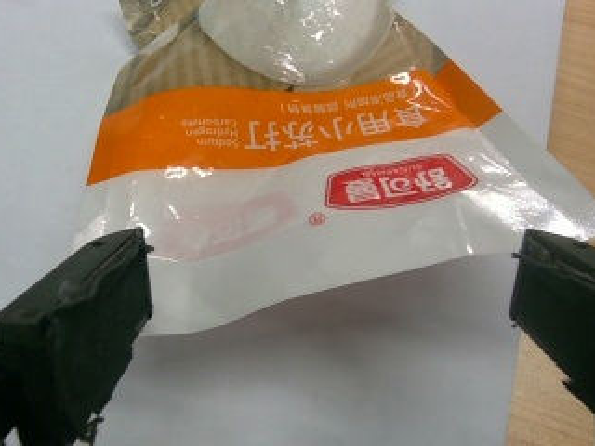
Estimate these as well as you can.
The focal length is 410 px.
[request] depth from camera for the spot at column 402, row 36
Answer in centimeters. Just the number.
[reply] 17.6
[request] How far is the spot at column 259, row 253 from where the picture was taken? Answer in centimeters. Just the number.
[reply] 11.8
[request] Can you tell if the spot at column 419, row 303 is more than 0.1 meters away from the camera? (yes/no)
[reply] yes
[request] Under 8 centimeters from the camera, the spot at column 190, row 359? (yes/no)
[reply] no
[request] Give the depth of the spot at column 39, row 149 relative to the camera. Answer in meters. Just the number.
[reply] 0.186
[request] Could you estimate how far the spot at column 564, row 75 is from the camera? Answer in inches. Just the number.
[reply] 9.1
